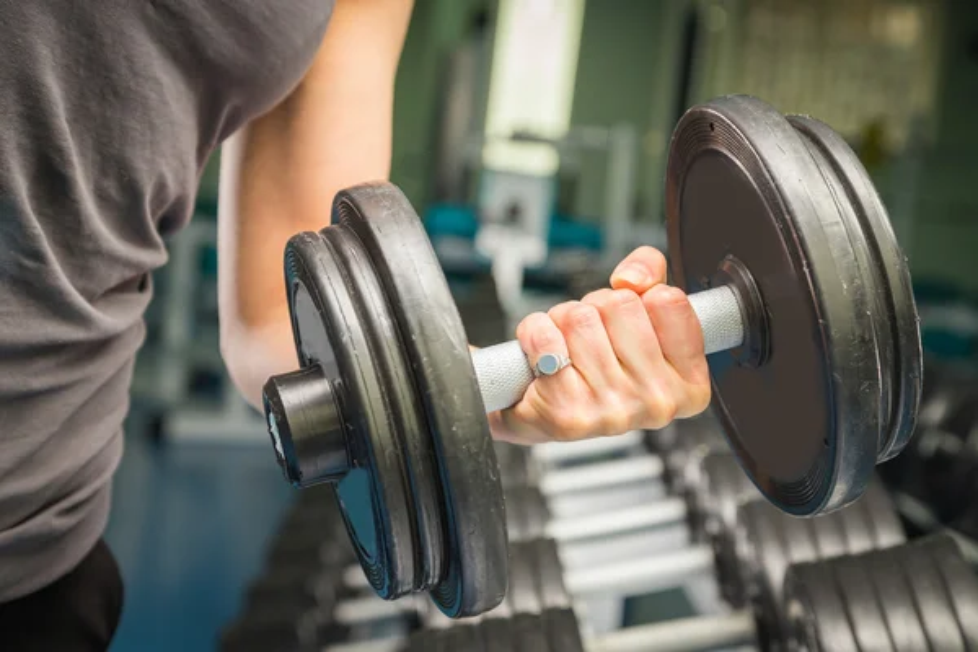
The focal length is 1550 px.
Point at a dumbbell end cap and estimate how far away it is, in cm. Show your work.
Pixel: (305, 427)
Edge pixels: (290, 372), (320, 481)
Apparent size = sqrt((320 - 290)^2 + (481 - 372)^2) = 113 px
Physical size: about 5.3 cm
Depth = focal length * physical size / apparent size = 1550 * 5.3 / 113 = 72.7 cm
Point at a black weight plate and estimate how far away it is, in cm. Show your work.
Pixel: (439, 395)
Edge pixels: (383, 183), (494, 603)
Apparent size = sqrt((494 - 383)^2 + (603 - 183)^2) = 434 px
Physical size: about 19.3 cm
Depth = focal length * physical size / apparent size = 1550 * 19.3 / 434 = 68.9 cm
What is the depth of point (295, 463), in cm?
73.1
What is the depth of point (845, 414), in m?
0.722
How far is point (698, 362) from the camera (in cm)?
77.9
